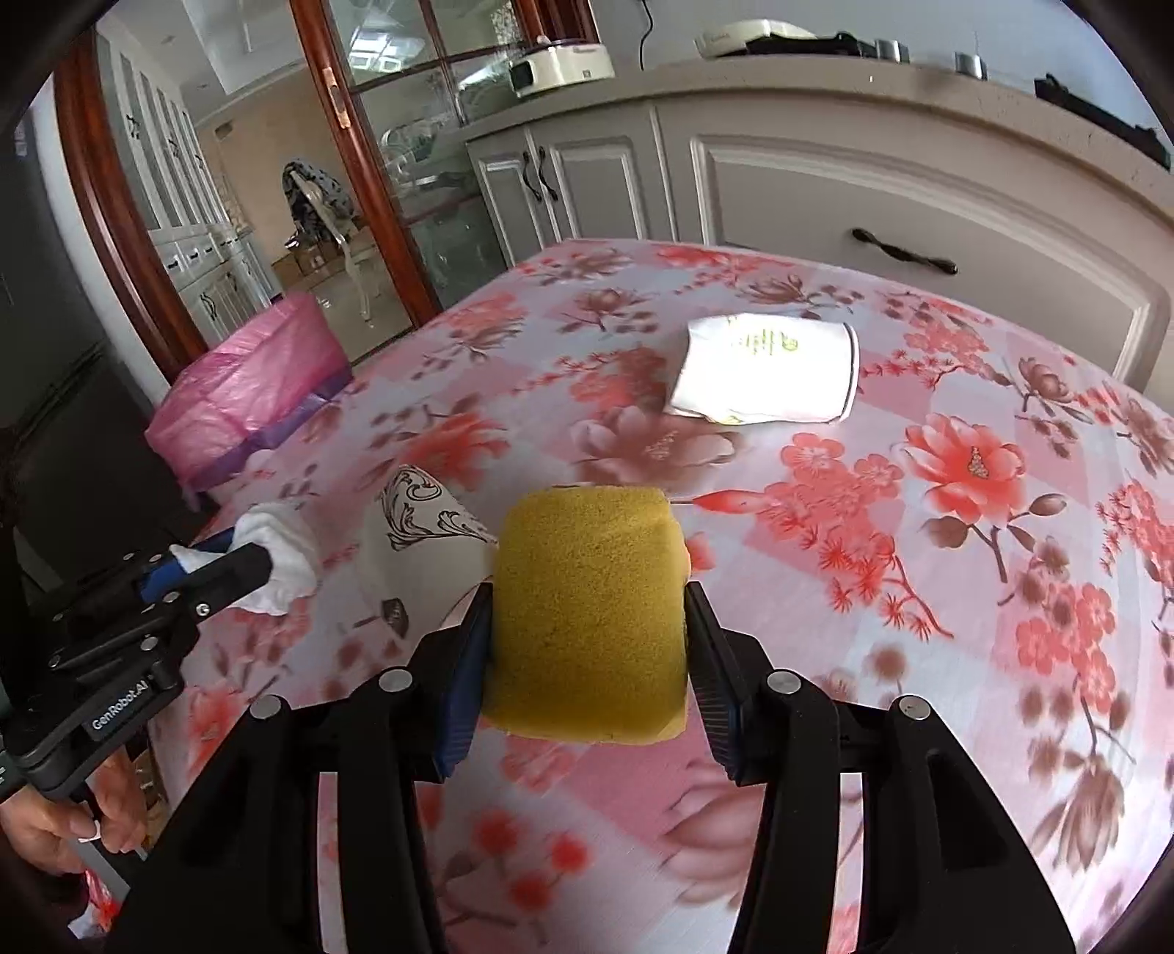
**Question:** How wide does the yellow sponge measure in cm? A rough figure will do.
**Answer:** roughly 4 cm

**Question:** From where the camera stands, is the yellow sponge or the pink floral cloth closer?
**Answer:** the yellow sponge

